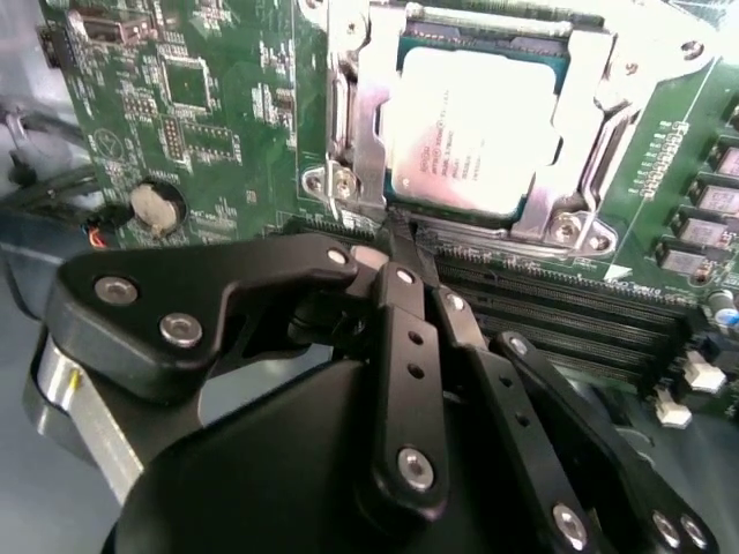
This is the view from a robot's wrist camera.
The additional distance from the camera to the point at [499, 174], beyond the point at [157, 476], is 76 mm.
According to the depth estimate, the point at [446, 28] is 114 mm from the camera.
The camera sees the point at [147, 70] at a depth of 150 mm.
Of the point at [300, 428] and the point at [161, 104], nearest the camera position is the point at [300, 428].
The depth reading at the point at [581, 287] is 152 mm.
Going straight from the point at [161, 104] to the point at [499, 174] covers 116 mm.
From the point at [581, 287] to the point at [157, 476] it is 139 mm.
